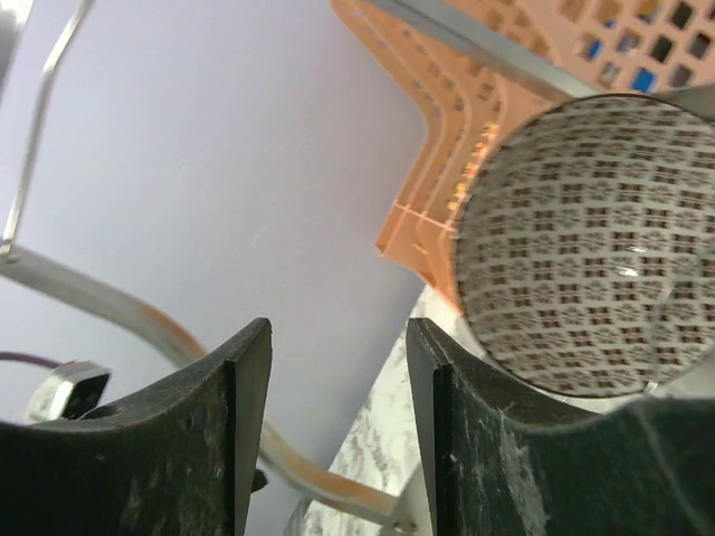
The camera is separated from the point at (634, 262) by 20 centimeters.
From where the picture was taken, the point at (480, 59) is about 21 centimeters away.
Relative to the camera, the point at (425, 504) sits at a depth of 26 centimeters.
The point at (282, 364) lies at roughly 65 centimeters from the camera.
The point at (547, 262) sits 21 centimeters from the camera.
The segment joining the point at (457, 376) and the point at (282, 364) has a length of 59 centimeters.
The point at (457, 376) lies at roughly 9 centimeters from the camera.
